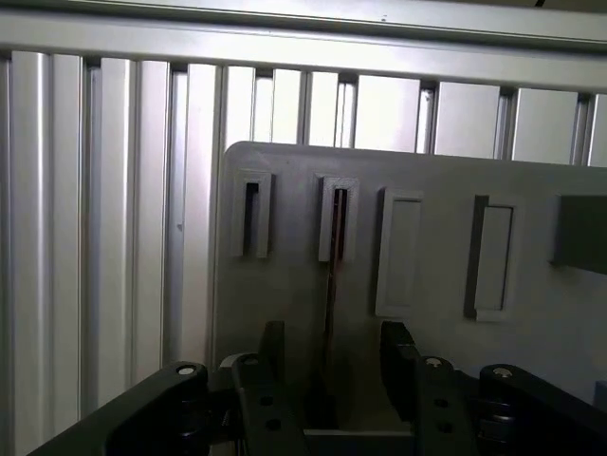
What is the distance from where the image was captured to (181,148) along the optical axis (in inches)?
6.95

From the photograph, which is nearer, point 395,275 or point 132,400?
point 132,400

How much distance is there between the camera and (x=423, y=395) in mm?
87

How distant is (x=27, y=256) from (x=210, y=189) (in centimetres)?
9.3

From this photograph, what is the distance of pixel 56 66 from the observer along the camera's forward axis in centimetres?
17.0

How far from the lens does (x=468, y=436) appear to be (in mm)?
71

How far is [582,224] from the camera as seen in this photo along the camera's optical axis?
0.531 ft

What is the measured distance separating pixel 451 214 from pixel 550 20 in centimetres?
10.4

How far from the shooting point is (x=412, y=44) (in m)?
0.179

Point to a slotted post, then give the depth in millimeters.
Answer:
(324,218), 159 millimeters

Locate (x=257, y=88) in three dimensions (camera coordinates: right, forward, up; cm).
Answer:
(-2.2, 17.6, 6.7)

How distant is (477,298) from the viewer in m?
0.174

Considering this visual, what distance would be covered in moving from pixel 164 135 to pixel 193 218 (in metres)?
0.041

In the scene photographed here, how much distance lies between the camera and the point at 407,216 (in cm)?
16.8

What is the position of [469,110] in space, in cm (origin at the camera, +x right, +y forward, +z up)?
(8.0, 17.9, 5.8)

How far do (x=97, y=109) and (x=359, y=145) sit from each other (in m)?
0.125

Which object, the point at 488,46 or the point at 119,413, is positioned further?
the point at 488,46

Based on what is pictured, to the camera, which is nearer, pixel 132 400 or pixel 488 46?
pixel 132 400
